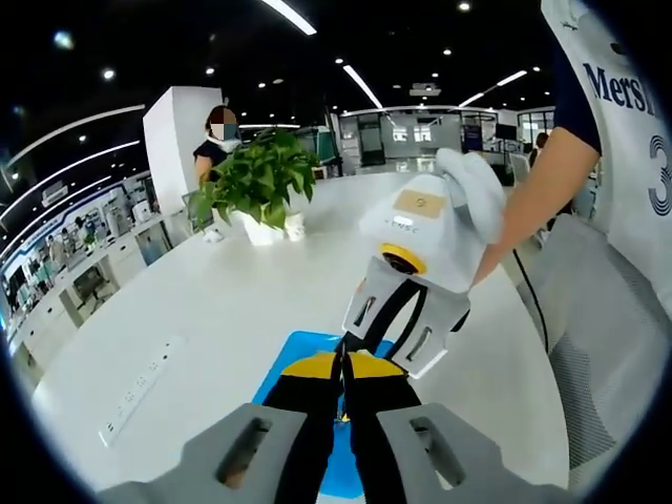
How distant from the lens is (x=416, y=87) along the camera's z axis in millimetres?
3925

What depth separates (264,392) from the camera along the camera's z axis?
0.180 metres

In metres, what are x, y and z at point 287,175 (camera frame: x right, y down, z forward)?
(-0.137, -0.201, 0.541)

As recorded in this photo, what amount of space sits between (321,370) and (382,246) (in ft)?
0.230

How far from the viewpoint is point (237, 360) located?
272 mm

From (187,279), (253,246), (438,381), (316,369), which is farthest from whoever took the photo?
(253,246)

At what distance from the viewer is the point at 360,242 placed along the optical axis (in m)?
0.568

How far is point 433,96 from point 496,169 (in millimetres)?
2385

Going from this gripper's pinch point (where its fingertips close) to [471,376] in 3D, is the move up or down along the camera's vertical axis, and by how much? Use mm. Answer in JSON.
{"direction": "down", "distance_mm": 87}

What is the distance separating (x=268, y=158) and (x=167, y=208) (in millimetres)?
3234

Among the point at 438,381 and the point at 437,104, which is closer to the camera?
the point at 438,381

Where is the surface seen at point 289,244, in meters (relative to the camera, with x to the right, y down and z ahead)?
(-0.146, -0.026, 0.627)

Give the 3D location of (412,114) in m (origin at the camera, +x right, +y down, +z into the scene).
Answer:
(1.765, -3.378, 4.449)

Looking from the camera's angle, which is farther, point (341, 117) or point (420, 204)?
point (341, 117)

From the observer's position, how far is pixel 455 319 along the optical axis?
131mm

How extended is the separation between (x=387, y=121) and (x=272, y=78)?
2.947 metres

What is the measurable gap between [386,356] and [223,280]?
47.3 cm

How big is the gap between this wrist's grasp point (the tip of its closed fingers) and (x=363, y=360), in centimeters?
1.6

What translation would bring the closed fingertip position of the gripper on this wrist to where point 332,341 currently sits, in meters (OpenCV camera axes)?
(-0.012, 0.042, 0.121)

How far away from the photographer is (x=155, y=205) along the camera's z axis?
274.9 centimetres

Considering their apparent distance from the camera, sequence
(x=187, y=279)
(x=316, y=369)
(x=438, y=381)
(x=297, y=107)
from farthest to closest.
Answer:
(x=297, y=107), (x=187, y=279), (x=438, y=381), (x=316, y=369)

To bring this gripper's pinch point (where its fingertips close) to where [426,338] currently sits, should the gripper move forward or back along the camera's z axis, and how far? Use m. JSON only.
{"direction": "forward", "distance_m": 0.019}

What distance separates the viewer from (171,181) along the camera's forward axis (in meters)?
2.355

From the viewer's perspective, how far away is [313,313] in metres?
0.353

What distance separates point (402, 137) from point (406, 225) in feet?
18.522

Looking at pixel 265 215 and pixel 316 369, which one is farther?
pixel 265 215

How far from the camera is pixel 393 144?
16.011ft
